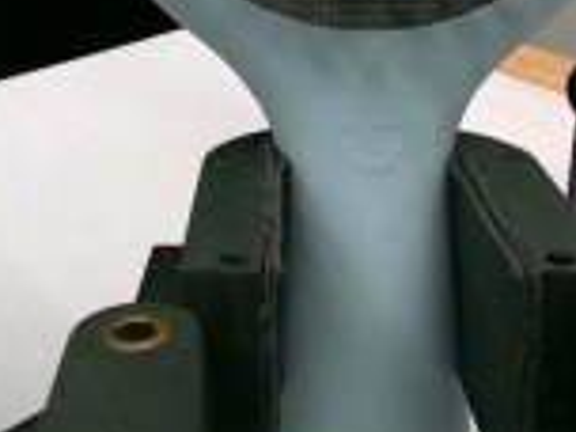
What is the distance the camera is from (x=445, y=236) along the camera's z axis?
9.0 centimetres

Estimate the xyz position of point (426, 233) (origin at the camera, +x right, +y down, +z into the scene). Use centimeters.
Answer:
(1.5, 0.2, 8.8)

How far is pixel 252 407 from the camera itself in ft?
0.242

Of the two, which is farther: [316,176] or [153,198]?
[153,198]

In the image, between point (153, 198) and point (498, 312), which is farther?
point (153, 198)

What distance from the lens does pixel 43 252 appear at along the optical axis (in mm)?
336

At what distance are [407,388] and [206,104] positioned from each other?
38.3 centimetres

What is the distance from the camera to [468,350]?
8.7cm

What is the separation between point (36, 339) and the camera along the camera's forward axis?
29.2cm

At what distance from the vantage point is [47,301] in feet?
1.015

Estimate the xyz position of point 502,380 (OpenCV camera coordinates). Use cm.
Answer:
(2.0, 1.5, 7.8)

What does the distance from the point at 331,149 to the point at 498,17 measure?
0.023m

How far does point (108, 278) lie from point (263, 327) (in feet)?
0.847

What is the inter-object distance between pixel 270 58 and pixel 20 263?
269mm

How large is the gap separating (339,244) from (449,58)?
0.075 feet

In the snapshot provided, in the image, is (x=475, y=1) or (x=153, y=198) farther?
(x=153, y=198)

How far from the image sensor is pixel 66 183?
0.384m

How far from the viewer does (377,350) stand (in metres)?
0.087

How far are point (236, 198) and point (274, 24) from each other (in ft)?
0.060

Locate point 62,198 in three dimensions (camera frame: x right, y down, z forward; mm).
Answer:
(-101, -8, 373)

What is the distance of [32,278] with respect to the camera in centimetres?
32.2
